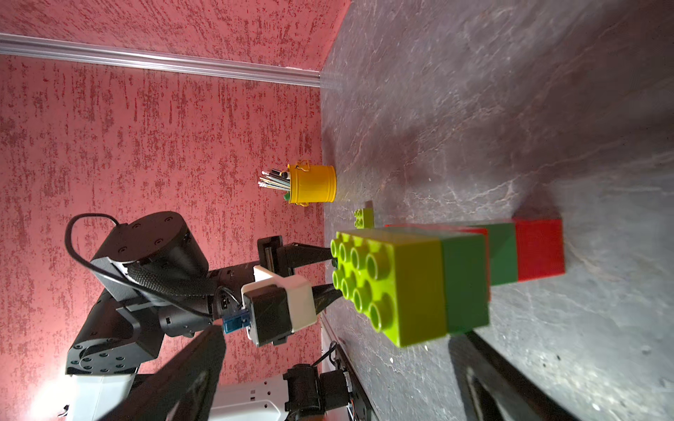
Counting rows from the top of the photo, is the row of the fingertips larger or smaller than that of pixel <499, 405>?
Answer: Smaller.
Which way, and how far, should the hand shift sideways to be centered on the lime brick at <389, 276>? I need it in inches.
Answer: Right: 0.8 inches.
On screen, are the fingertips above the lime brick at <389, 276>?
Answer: No.
